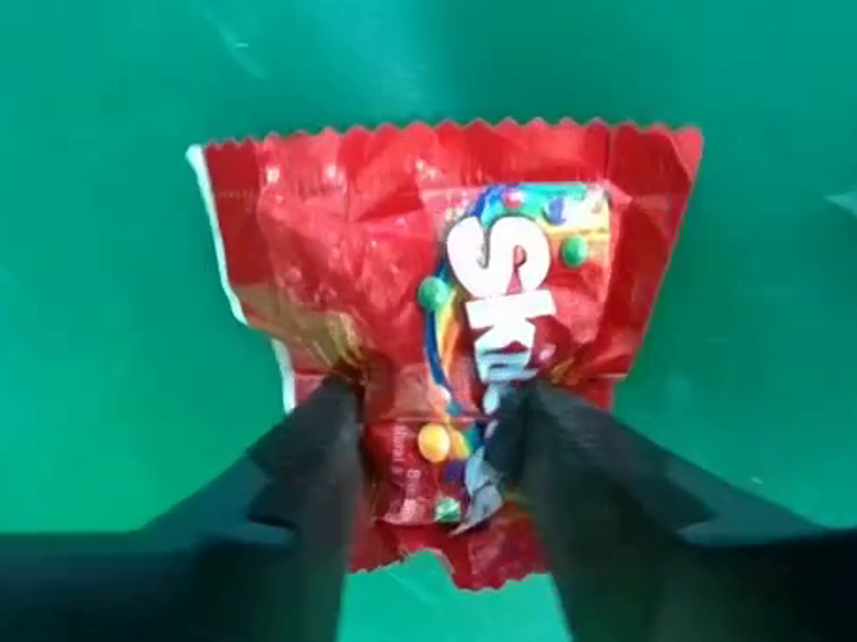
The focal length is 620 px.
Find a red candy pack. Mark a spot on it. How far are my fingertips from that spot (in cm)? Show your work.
Where the fingertips would meet: at (457, 409), depth ≈ 10.9 cm
Red candy pack: at (444, 252), depth ≈ 9.5 cm
Ahead = object depth - fingertip depth = 9.5 - 10.9 = -1.4 cm
Right of the fingertips ≈ -0.3 cm
Down from the fingertips ≈ -2.7 cm
Total distance = sqrt(ahead^2 + right^2 + down^2) = sqrt((-1.4)^2 + (-0.3)^2 + (-2.7)^2) = 3.1 cm
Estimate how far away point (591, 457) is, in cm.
7.5
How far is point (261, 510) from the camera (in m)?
0.062
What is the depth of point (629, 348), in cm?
10.0
